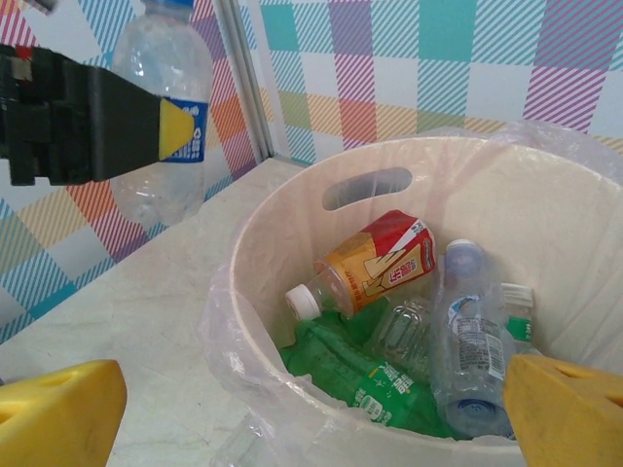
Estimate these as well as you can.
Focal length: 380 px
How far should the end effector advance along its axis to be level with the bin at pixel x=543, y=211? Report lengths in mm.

216 millimetres

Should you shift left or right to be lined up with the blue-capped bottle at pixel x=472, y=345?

right

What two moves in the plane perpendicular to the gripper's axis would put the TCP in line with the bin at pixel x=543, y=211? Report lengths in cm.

18.8 centimetres right and 4.6 centimetres down

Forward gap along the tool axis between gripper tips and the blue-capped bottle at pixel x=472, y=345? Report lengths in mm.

120 millimetres

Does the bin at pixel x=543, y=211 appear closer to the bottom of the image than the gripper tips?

no

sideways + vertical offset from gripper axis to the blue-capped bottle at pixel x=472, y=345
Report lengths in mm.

104 millimetres right and 99 millimetres down

